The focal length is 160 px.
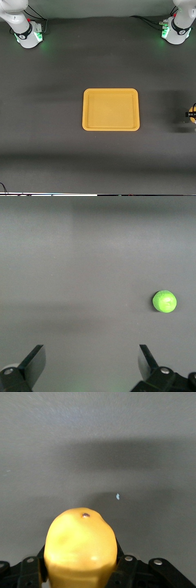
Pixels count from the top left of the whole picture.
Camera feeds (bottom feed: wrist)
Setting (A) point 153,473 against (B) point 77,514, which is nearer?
(B) point 77,514

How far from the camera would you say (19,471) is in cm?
17.3

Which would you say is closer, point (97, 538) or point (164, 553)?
point (97, 538)

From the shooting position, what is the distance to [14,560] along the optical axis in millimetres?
220

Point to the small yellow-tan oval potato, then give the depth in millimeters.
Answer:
(80, 547), 98 millimeters

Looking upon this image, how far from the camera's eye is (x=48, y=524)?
19.8cm

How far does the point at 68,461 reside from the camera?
169 mm

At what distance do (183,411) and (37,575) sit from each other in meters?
0.18

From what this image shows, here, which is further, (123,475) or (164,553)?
(164,553)

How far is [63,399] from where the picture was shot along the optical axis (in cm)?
14.7

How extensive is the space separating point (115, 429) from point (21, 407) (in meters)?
0.09

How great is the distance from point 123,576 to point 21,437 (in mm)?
156

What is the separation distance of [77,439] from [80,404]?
3.2cm

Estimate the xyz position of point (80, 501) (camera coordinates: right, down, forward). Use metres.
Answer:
(-0.021, 0.014, 0.187)

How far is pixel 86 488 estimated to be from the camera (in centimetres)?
18.1

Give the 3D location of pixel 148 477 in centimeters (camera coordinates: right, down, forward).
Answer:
(5.6, -1.4, 17.6)

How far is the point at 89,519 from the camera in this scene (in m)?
0.11

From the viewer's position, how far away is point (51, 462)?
170 millimetres
